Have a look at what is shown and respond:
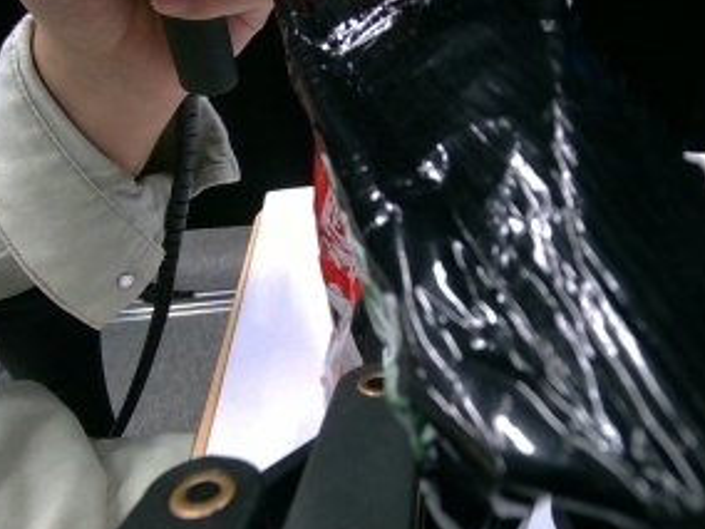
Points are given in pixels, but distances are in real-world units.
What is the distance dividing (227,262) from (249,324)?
1267mm

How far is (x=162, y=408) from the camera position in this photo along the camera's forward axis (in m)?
1.268

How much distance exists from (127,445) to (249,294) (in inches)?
5.48

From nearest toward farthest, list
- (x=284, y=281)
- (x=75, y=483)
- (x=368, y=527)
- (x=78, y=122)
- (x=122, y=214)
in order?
(x=368, y=527)
(x=78, y=122)
(x=122, y=214)
(x=75, y=483)
(x=284, y=281)

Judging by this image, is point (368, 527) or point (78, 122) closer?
point (368, 527)

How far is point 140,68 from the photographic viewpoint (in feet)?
0.805

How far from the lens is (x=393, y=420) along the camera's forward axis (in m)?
0.073

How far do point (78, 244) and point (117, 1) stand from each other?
0.433 ft

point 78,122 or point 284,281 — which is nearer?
point 78,122

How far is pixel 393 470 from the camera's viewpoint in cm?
6.4

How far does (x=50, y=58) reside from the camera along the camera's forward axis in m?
0.245

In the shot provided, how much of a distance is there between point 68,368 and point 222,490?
471mm

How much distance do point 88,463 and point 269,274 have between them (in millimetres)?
171

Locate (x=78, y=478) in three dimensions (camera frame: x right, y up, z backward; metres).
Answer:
(-0.170, -0.134, -0.360)

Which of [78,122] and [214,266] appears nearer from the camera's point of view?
[78,122]

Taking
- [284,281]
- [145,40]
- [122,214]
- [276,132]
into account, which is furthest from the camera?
[276,132]

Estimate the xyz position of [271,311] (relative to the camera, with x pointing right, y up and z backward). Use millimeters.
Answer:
(-55, -33, -391)

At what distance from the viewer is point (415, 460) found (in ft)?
0.215

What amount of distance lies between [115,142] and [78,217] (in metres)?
0.044

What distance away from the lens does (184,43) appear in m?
0.225

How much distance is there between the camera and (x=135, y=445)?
0.411 metres

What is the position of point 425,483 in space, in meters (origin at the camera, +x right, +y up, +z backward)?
(0.009, -0.027, -0.065)

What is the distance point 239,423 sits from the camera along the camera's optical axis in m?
0.318
